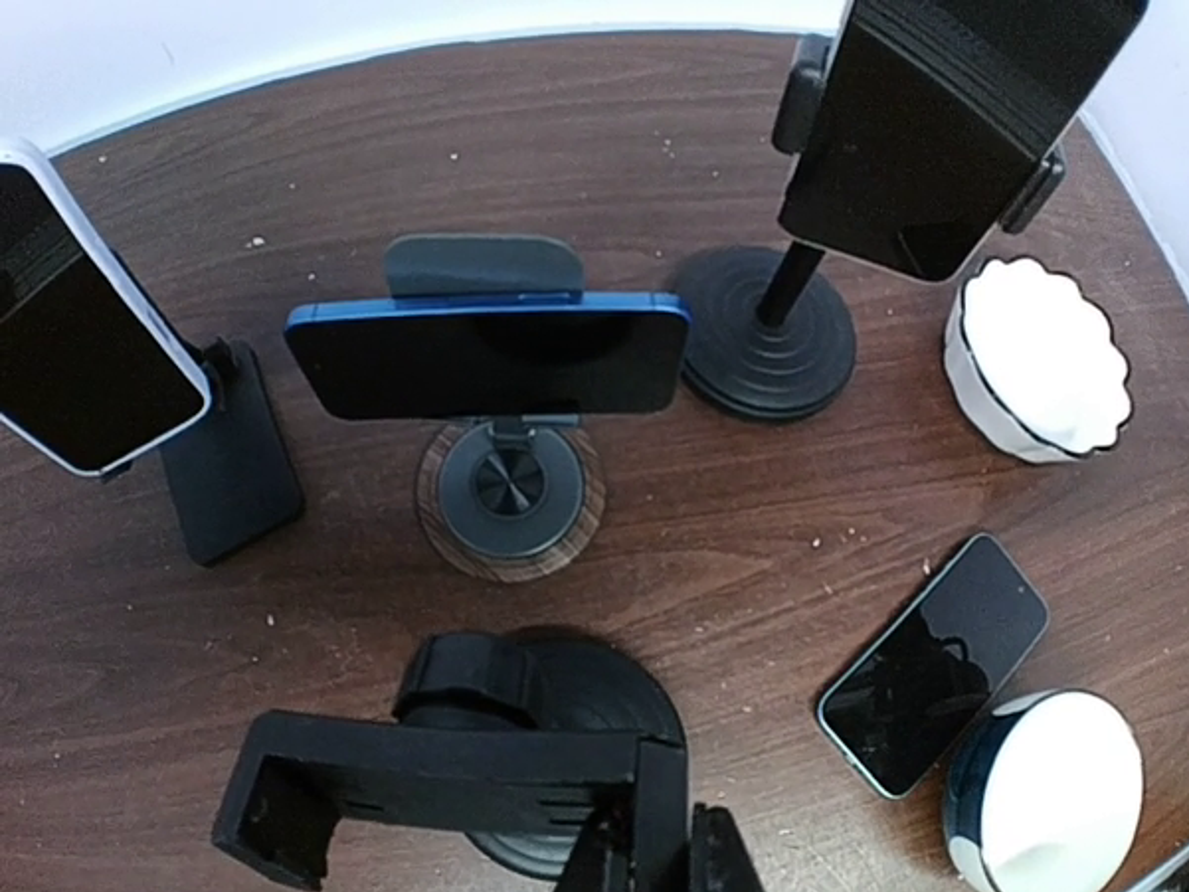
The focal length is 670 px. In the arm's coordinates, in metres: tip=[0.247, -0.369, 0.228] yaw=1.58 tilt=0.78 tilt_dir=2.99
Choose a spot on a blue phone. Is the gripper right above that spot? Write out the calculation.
Blue phone: at (499, 355)
Where the gripper would land: (658, 839)
Gap right in the image ≈ -0.042 m
Gap up in the image ≈ 0.143 m
Image right, in the arm's axes = (cos(yaw), sin(yaw)) = (cos(1.58), sin(1.58)) = (-0.009, 1.000)
Image up, in the arm's axes = (-sin(yaw), cos(yaw)) = (-1.000, -0.009)
Move = gap right × image right + gap up × image up = -0.042 × (-0.009, 1.000) + 0.143 × (-1.000, -0.009) = (-0.143, -0.043) m
Goal = tip + move = (0.247, -0.369) + (-0.143, -0.043) = (0.104, -0.412) m
Distance to move = √((-0.143)² + (-0.043)²) = 0.149 m
Lined up (within 0.02 m)? 0.149 ≥ 0.02, so no
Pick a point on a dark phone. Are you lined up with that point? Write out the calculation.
Dark phone: at (952, 97)
Where the gripper would land: (658, 839)
Gap right in the image ≈ 0.082 m
Gap up in the image ≈ 0.173 m
Image right, in the arm's axes = (cos(yaw), sin(yaw)) = (cos(1.58), sin(1.58)) = (-0.009, 1.000)
Image up, in the arm's axes = (-sin(yaw), cos(yaw)) = (-1.000, -0.009)
Move = gap right × image right + gap up × image up = 0.082 × (-0.009, 1.000) + 0.173 × (-1.000, -0.009) = (-0.174, 0.080) m
Goal = tip + move = (0.247, -0.369) + (-0.174, 0.080) = (0.073, -0.289) m
Distance to move = √((-0.174)² + 0.080²) = 0.192 m
Lined up (within 0.02 m)? 0.192 ≥ 0.02, so no
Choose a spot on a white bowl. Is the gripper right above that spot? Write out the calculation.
White bowl: at (1035, 364)
Where the gripper would land: (658, 839)
Gap right in the image ≈ 0.284 m
Gap up in the image ≈ 0.230 m
Image right, in the arm's axes = (cos(yaw), sin(yaw)) = (cos(1.58), sin(1.58)) = (-0.009, 1.000)
Image up, in the arm's axes = (-sin(yaw), cos(yaw)) = (-1.000, -0.009)
Move = gap right × image right + gap up × image up = 0.284 × (-0.009, 1.000) + 0.230 × (-1.000, -0.009) = (-0.233, 0.282) m
Goal = tip + move = (0.247, -0.369) + (-0.233, 0.282) = (0.014, -0.087) m
Distance to move = √((-0.233)² + 0.282²) = 0.366 m
Lined up (within 0.02 m)? 0.366 ≥ 0.02, so no
